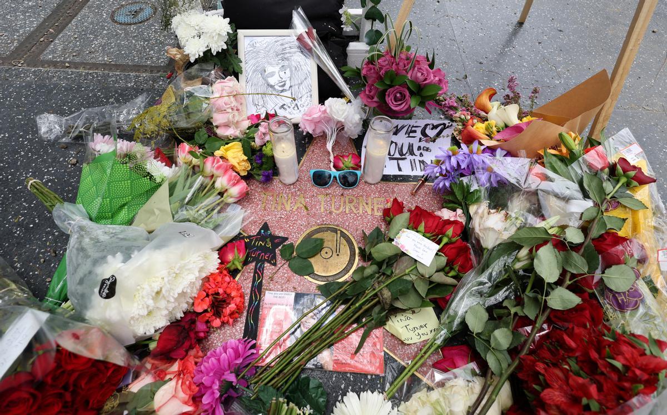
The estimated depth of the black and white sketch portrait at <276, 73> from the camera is 1180 mm.
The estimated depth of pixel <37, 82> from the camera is 1320 mm.
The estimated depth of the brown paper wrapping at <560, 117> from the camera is 1011 mm.
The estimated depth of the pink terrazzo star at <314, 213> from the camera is 1005 mm.
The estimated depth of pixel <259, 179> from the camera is 1047 mm.
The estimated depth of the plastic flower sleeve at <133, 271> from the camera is 704 mm.
